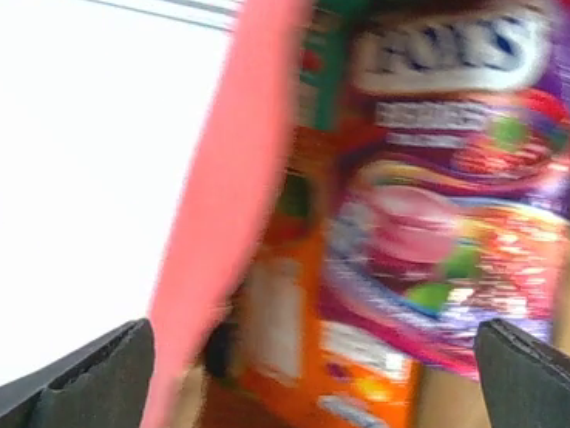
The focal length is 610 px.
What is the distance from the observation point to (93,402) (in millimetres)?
111

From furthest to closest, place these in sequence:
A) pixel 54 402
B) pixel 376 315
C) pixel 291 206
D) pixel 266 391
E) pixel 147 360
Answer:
pixel 266 391
pixel 291 206
pixel 376 315
pixel 147 360
pixel 54 402

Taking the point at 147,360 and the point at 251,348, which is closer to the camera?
the point at 147,360

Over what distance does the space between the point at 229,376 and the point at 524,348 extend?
0.336 meters

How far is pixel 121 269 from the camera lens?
0.656 metres

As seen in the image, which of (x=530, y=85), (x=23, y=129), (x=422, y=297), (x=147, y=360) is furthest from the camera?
(x=23, y=129)

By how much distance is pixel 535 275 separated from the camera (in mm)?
224

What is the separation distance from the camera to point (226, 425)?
1.371 feet

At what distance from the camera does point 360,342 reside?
0.314 metres

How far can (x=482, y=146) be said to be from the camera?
24.0 centimetres

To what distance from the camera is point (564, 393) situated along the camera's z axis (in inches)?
3.69

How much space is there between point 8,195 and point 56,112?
102 millimetres

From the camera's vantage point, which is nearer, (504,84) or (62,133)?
(504,84)

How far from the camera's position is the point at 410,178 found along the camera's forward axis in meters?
0.266

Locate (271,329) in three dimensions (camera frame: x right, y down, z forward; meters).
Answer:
(-0.008, 0.072, 0.373)

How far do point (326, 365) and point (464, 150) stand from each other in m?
0.151

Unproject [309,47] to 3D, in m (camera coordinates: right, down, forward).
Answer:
(0.014, -0.091, 0.338)

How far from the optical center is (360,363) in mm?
317

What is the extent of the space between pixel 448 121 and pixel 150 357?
164 millimetres

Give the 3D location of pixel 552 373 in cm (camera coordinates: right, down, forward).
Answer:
(4.7, 2.8, 10.1)

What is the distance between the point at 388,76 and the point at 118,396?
0.670 ft

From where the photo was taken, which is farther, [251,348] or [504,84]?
[251,348]

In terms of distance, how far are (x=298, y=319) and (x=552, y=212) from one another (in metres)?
0.166
